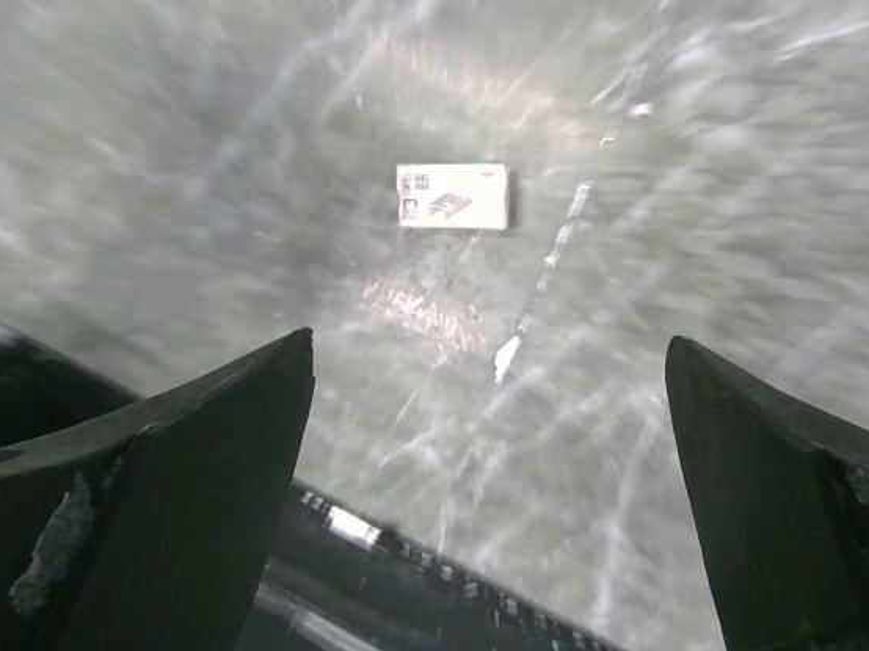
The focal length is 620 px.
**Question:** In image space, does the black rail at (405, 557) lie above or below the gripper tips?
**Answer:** below

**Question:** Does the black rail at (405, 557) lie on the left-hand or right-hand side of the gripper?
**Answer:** left

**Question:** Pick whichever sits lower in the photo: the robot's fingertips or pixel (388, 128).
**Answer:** the robot's fingertips

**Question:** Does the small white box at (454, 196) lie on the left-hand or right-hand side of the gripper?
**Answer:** left

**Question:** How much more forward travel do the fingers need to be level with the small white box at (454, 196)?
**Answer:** 13.8 cm

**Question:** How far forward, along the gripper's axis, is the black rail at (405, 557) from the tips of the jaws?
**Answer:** 1.3 cm

